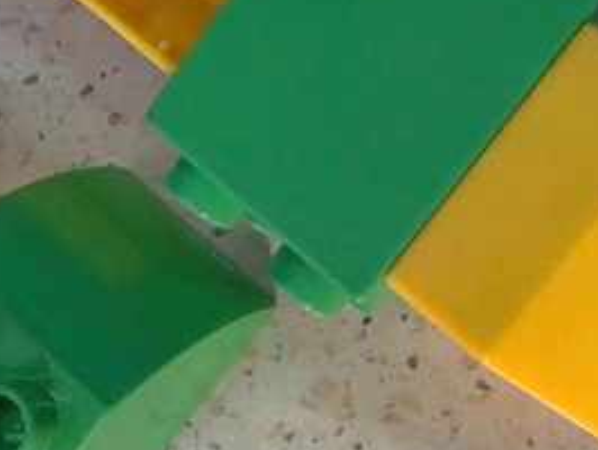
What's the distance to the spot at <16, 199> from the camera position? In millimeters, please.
114 millimeters or so.
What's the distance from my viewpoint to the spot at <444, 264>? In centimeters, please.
Roughly 8 centimeters.
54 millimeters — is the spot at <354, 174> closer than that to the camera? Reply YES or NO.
NO
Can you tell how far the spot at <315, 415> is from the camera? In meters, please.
I'd say 0.12 meters.
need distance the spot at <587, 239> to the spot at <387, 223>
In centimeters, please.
Close to 2 centimeters.
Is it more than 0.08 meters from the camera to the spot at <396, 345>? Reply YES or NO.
YES
